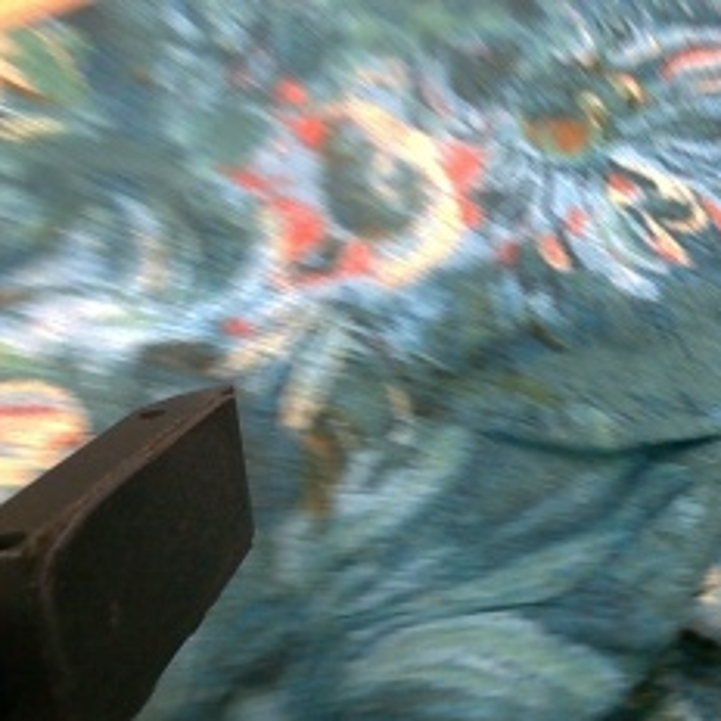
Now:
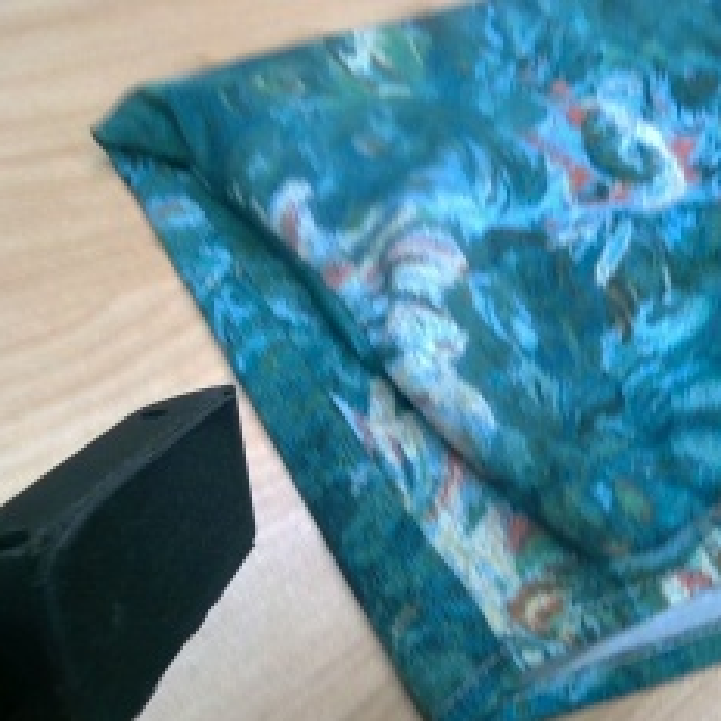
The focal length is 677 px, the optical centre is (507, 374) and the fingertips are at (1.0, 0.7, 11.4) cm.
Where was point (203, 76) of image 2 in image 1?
out of view
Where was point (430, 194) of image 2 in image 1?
[22, 312]
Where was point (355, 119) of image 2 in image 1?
out of view
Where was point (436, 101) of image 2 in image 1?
[103, 131]
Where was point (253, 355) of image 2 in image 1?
out of view
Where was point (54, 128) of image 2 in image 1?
out of view
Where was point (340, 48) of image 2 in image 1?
out of view
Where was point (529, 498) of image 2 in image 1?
out of view
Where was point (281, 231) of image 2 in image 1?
out of view
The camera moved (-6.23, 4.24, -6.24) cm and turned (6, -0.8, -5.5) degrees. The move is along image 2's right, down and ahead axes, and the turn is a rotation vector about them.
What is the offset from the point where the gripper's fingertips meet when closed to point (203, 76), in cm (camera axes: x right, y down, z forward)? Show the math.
Same point in image 1: out of view, so can't triangulate
Depth by eye ≈ 19.0 cm
Right of the camera = (x - centre x) × depth / focal length = (203 - 507) × 19.0 / 677 = -8.5 cm
Down from the camera = (y - centre y) × depth / focal length = (76 - 374) × 19.0 / 677 = -8.4 cm
From the fingertips = (right, down, depth) - fingertips = (-8.5, -8.4, 19.0) - (1.0, 0.7, 11.4) = (-9.5, -9.1, 7.6) cm
Between the fingers? no
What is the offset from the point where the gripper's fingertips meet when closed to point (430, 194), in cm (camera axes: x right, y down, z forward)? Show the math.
Same point in image 1: (22, 312)
Lens distortion: small
Corrected for the turn = (22, 312) rotated by (-6, 0.8, 5.5) degrees = (44, 338)
Shift in x = 44 - 430 = -386 px
Pixels from centre = 44 - 507 = -463 px
Depth = (focal length × move right - pixels from centre × move ahead) / shift = (677 × (-6.23) - (-463) × (-6.24)) / (-386) = (-4217.71 - 2889.12) / (-386) = -7106.83 / (-386) = 18.4 cm
Right of the camera = (x - centre x) × depth / focal length = (430 - 507) × 18.4 / 677 = -2.1 cm
Down from the camera = (y - centre y) × depth / focal length = (194 - 374) × 18.4 / 677 = -4.9 cm
From the fingertips = (right, down, depth) - fingertips = (-2.1, -4.9, 18.4) - (1.0, 0.7, 11.4) = (-3.1, -5.6, 7.0) cm
Between the fingers? no
